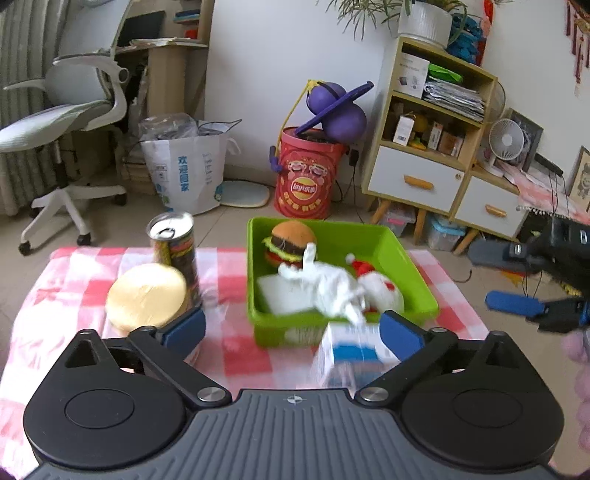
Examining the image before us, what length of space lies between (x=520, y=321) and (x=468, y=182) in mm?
623

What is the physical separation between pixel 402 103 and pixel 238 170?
0.830 metres

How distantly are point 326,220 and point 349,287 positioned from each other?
0.847 m

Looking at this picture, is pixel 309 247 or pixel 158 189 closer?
pixel 309 247

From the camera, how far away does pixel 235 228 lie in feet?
3.465

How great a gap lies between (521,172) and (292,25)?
123.6cm

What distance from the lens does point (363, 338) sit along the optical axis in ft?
0.752

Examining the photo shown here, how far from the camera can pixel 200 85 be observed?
1.121 metres

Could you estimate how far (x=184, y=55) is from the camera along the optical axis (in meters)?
0.984

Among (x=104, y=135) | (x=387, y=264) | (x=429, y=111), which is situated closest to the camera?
(x=387, y=264)

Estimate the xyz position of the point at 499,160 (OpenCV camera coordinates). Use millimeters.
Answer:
(961, -417, 981)

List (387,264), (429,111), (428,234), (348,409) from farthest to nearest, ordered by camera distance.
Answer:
1. (428,234)
2. (429,111)
3. (387,264)
4. (348,409)

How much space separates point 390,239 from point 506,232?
36.77 inches

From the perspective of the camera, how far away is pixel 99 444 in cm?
3.4

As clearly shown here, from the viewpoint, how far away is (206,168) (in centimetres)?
100.6

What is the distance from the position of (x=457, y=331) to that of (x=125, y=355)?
452 mm

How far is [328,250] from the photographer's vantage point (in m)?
0.481

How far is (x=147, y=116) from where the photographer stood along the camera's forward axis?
0.945 meters

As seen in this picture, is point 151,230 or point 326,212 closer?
point 151,230

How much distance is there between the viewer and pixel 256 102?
1113mm

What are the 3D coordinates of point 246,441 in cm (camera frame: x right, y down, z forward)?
(-0.9, 3.8, 4.5)

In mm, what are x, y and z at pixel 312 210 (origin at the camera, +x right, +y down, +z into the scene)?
(74, -161, 1128)

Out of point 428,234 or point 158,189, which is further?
point 428,234
